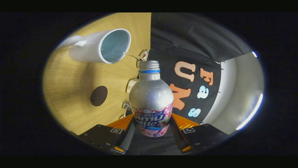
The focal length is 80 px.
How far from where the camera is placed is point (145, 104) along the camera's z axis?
0.280 ft

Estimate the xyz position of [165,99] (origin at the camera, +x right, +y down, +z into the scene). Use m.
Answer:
(0.016, 0.017, 0.090)

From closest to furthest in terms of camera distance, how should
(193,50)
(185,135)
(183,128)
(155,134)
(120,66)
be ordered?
(185,135) → (183,128) → (155,134) → (120,66) → (193,50)

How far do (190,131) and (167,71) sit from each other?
0.81 m

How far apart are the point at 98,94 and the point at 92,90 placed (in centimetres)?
4.8

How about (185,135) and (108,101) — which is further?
(108,101)

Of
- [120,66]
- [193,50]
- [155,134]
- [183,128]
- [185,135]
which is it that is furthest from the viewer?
[193,50]

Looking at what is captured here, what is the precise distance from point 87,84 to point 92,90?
0.05 metres

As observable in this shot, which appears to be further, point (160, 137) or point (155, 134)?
point (160, 137)

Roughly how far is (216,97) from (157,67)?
1.22 meters

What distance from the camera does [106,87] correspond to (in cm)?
30.5

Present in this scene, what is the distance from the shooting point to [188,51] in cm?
73.1

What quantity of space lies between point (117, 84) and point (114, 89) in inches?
1.36

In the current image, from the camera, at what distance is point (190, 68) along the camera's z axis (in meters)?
0.80

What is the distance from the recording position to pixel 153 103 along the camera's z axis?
85 mm

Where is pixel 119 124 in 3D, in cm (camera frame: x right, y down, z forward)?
(-4.7, 6.4, 9.4)

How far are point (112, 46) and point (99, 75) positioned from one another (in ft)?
0.46

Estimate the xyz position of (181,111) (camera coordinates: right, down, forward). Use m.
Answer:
(0.382, 0.349, 0.851)

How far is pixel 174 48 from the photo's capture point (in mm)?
735

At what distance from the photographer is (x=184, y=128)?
0.08m

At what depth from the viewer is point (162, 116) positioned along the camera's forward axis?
9.5 cm

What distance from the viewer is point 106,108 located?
13.94 inches

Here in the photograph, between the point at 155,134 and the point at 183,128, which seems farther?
the point at 155,134
